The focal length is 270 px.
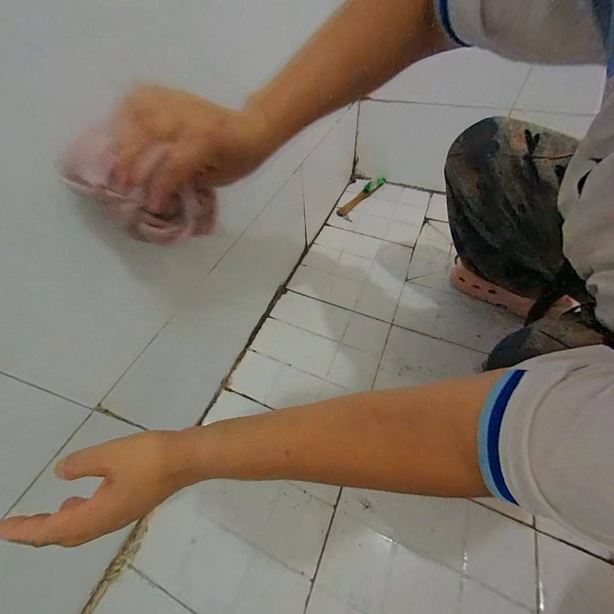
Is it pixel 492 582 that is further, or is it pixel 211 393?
pixel 211 393

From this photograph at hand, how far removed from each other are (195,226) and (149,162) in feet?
0.255

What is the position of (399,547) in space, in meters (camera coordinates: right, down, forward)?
(0.147, 0.382, 0.427)

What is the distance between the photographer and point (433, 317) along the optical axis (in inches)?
26.76

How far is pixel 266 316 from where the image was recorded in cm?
68.6

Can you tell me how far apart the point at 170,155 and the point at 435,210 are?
91.1 centimetres

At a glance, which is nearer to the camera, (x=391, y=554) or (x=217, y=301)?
(x=391, y=554)

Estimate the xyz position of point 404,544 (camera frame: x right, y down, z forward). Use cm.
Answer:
(15.5, 37.8, 42.9)

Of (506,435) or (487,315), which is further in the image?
(487,315)

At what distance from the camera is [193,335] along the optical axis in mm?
574

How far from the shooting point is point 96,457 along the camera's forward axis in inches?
7.58

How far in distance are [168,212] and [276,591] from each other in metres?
0.544

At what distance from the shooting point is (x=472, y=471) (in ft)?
0.636

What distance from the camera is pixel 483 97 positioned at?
785 millimetres

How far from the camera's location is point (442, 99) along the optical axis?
0.802 meters

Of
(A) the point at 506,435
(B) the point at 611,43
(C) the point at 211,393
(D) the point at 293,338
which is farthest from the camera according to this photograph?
(D) the point at 293,338

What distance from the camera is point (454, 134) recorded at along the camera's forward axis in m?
0.874

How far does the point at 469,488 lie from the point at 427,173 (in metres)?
1.040

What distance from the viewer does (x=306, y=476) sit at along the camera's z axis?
0.703ft

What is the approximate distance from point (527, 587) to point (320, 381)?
0.430 m

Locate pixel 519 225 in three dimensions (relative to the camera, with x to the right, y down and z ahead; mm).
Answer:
(354, -136, 448)

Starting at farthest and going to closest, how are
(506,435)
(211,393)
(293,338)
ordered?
(293,338)
(211,393)
(506,435)

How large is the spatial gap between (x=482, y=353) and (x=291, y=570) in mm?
544
